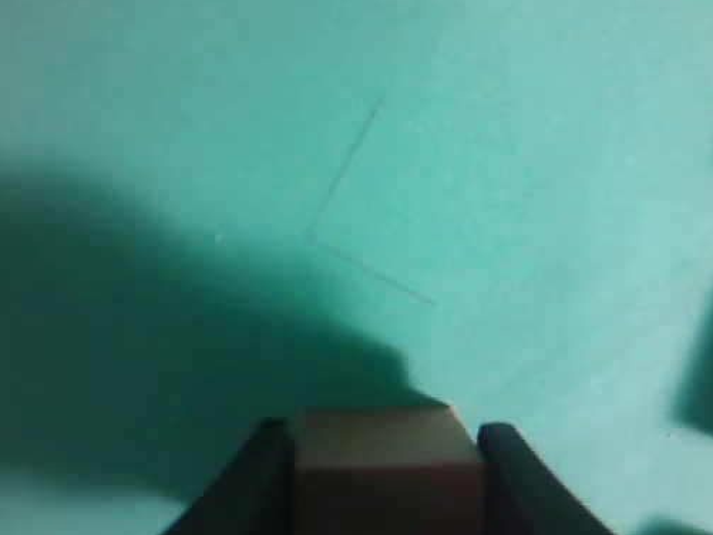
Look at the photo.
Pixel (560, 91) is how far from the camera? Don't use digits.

one hundred twenty-seven millimetres

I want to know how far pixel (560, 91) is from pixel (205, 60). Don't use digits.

sixty-four millimetres

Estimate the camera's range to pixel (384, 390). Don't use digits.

one hundred thirty-seven millimetres

